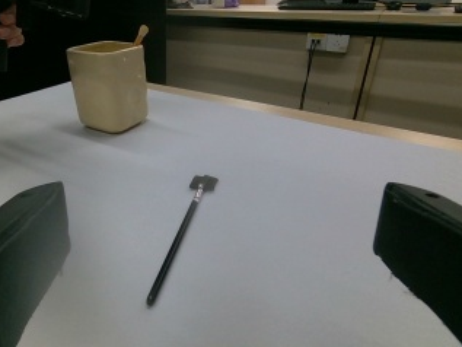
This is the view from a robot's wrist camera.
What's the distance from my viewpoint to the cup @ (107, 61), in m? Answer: ~0.389 m.
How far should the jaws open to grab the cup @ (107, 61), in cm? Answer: ~9.9 cm.
